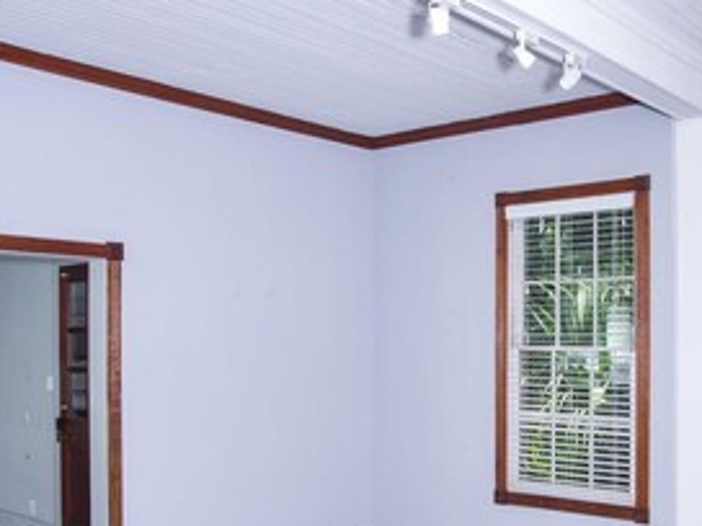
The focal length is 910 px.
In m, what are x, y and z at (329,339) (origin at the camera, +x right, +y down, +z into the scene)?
(-0.13, 0.51, 6.03)

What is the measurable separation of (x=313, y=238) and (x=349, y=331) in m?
0.69

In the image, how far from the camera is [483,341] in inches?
223

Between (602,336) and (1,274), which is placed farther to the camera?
(1,274)

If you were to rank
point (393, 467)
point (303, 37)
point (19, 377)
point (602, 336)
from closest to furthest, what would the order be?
point (303, 37), point (602, 336), point (393, 467), point (19, 377)

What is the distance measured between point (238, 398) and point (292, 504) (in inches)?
31.8

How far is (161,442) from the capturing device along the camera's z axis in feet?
16.5

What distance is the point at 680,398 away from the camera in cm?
462

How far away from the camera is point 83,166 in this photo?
4.83 meters

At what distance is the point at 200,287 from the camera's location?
529 cm

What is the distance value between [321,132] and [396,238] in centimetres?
86

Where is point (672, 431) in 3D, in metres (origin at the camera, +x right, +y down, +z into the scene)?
(1.73, 0.91, 4.70)

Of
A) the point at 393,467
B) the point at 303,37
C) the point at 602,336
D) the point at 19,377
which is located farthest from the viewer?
the point at 19,377

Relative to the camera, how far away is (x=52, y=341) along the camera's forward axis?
7.02 m

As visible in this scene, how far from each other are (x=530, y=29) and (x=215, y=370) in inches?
110

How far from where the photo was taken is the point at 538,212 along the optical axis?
17.8ft

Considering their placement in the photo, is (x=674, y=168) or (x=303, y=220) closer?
(x=674, y=168)

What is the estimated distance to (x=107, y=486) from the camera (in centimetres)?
477

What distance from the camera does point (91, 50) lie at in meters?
4.58

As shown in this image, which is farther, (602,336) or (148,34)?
(602,336)

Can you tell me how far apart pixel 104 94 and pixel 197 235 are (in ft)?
2.93

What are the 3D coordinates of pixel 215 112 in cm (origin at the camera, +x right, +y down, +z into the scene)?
(-76, -85, 543)

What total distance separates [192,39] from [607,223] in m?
2.45
